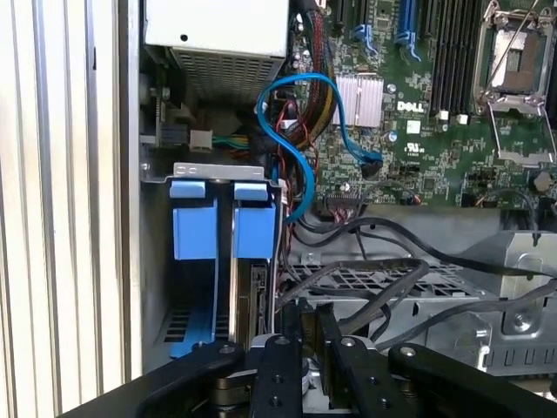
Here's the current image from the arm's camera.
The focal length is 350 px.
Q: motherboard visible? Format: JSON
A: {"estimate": true}
